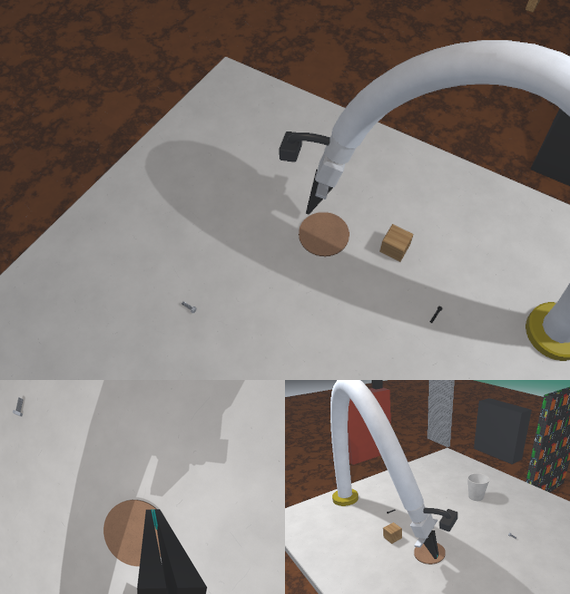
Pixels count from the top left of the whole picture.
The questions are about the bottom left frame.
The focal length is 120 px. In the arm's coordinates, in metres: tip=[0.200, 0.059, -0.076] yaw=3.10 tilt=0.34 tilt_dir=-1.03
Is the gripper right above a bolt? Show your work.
Bolt: at (18, 407)
Going straight down, the gripper lands at: (154, 507)
Gap right in the picture ≈ -0.212 m
Gap up in the picture ≈ 0.156 m
Picture right, in the arm's axes = (cos(yaw), sin(yaw)) = (cos(3.10), sin(3.10)) = (-0.999, 0.042)
Picture up, in the arm's axes = (-sin(yaw), cos(yaw)) = (-0.042, -0.999)
Move = gap right * picture right + gap up * picture up = -0.212 * (-0.999, 0.042) + 0.156 * (-0.042, -0.999) = (0.205, -0.165) m
Goal = tip + move = (0.200, 0.059) + (0.205, -0.165) = (0.405, -0.106) m
Distance to move = sqrt(0.205^2 + (-0.165)^2) = 0.263 m
Lined up (within 0.02 m)? 0.263 >= 0.02, so no
